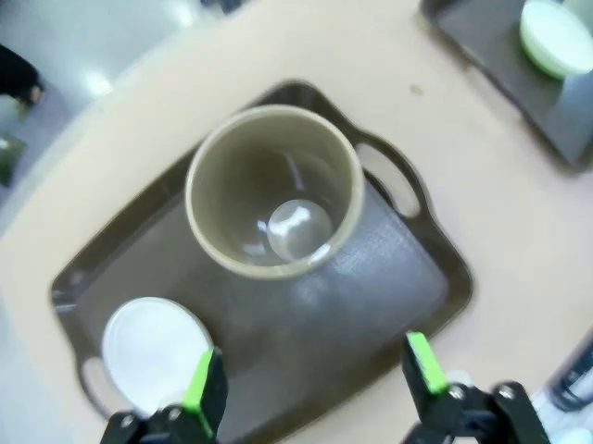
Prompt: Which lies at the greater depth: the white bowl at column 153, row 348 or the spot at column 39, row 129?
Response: the spot at column 39, row 129

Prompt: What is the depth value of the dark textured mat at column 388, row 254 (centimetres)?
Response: about 32.0 centimetres

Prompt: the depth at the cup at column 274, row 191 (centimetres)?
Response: about 29.6 centimetres

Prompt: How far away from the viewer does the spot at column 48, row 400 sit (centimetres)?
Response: about 30.3 centimetres

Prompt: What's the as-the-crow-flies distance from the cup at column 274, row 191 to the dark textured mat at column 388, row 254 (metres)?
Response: about 0.127 metres

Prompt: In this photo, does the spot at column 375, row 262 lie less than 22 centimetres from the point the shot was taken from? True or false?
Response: false

